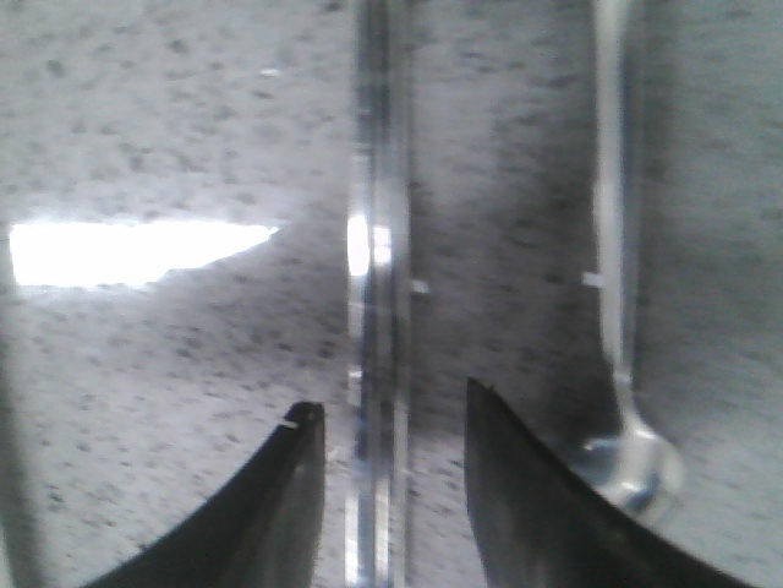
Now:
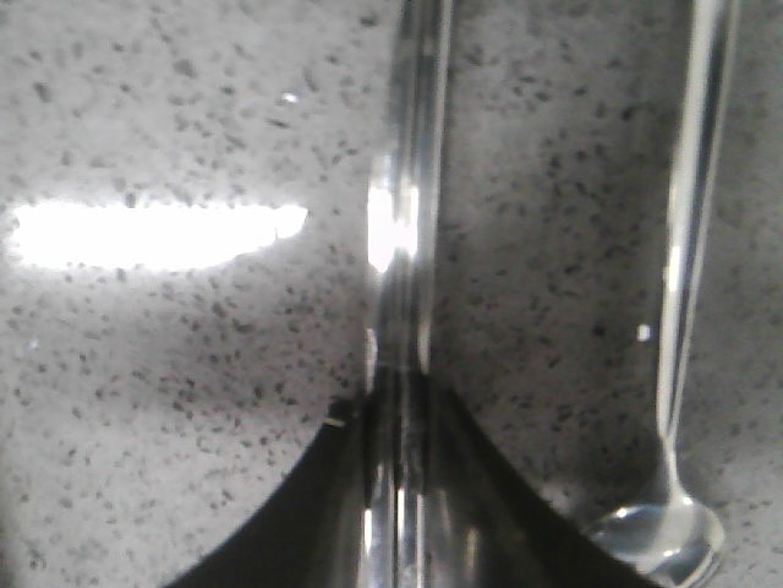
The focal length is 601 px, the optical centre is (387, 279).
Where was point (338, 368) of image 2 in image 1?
[327, 315]
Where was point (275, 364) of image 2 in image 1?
[267, 315]
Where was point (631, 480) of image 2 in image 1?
[592, 419]
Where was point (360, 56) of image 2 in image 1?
[330, 39]
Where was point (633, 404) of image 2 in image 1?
[588, 346]
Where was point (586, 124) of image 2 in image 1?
[524, 93]
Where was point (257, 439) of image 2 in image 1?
[252, 385]
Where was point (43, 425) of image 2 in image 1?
[64, 375]
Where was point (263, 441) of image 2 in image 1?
[258, 387]
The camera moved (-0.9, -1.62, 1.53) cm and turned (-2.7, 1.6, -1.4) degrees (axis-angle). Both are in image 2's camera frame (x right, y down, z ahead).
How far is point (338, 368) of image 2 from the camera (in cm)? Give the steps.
Same point in image 1: (327, 315)
Lens distortion: small
Corrected for the turn = (327, 315) rotated by (2.7, -1.6, 1.4) degrees = (310, 285)
Disparity in y = 285 - 368 = -83 px
Pixels from centre = 285 - 279 = 6 px
Depth = (focal length * move down - pixels from centre * move ahead) / disparity = (601 * (-1.62) - 6 * 1.53) / (-83) = (-973.62 - 9.18) / (-83) = -982.8 / (-83) = 11.8 cm
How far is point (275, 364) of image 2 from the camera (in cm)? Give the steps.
Same point in image 1: (267, 315)
Lens distortion: small
Corrected for the turn = (267, 315) rotated by (2.7, -1.6, 1.4) degrees = (249, 284)
Disparity in y = 284 - 364 = -80 px
Pixels from centre = 284 - 279 = 5 px
Depth = (focal length * move down - pixels from centre * move ahead) / disparity = (601 * (-1.62) - 5 * 1.53) / (-80) = (-973.62 - 7.65) / (-80) = -981.27 / (-80) = 12.3 cm
